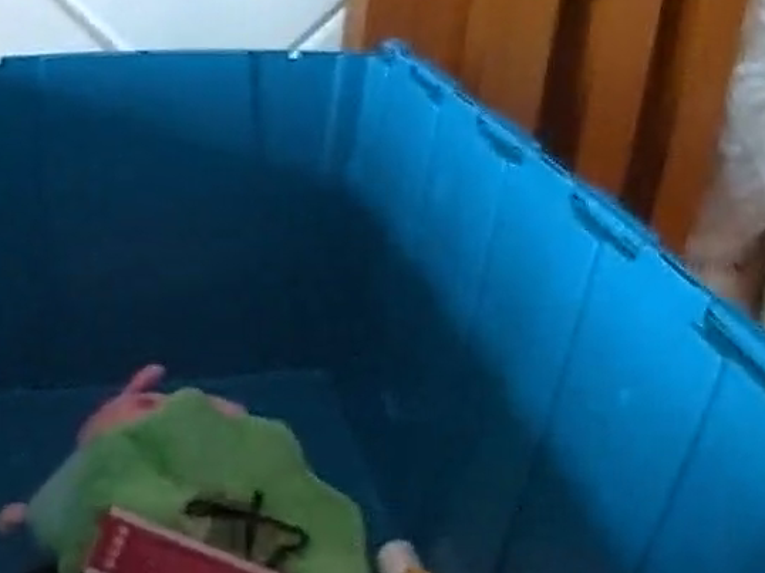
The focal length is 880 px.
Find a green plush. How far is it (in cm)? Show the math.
Location: (188, 445)
Edge pixels: (28, 507), (339, 490)
Span in the image = sqrt((339 - 28)**2 + (507 - 490)**2) = 311 px
Real span ~ 21.7 cm
Depth = focal length * real span / span in the image = 880 * 21.7 / 311 = 61.4 cm
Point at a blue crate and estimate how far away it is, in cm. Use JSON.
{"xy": [339, 248], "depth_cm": 73.0}
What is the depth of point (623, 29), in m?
0.856
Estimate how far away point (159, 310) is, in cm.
73.3
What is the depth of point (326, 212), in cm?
72.2
